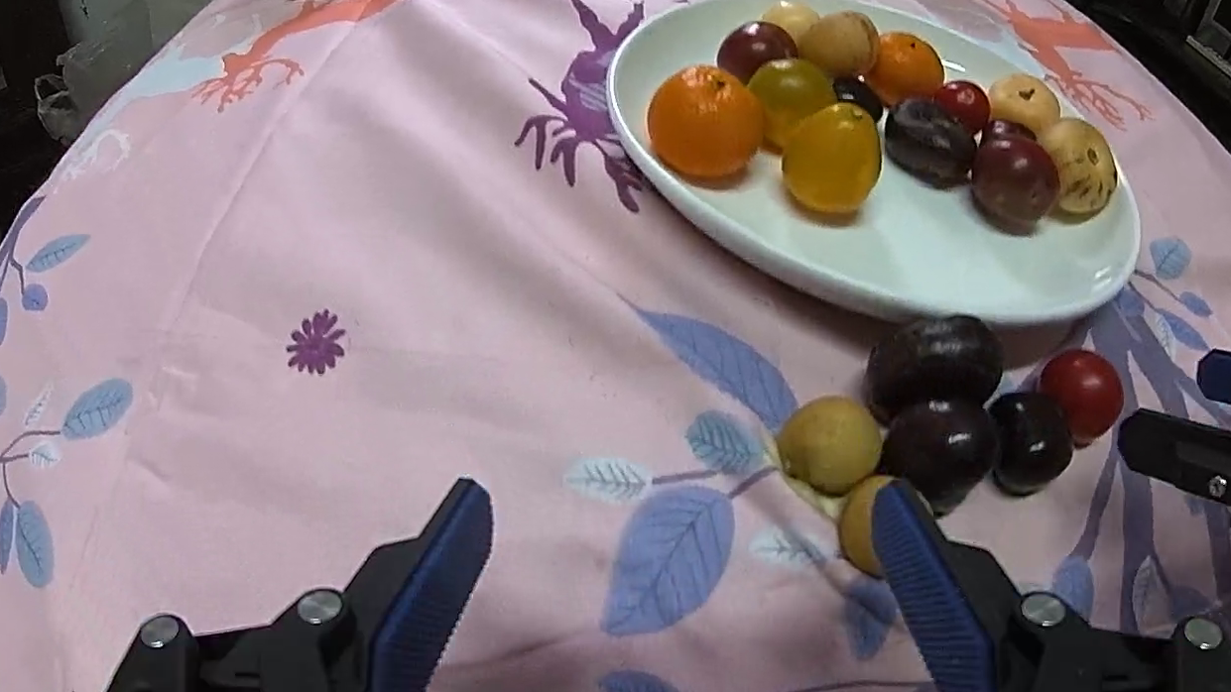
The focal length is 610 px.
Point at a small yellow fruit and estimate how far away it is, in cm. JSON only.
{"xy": [830, 444], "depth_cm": 15.8}
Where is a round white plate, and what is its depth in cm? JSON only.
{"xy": [919, 251], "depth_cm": 23.0}
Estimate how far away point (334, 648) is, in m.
0.065
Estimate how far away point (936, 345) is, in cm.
16.1
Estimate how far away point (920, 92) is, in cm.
28.0
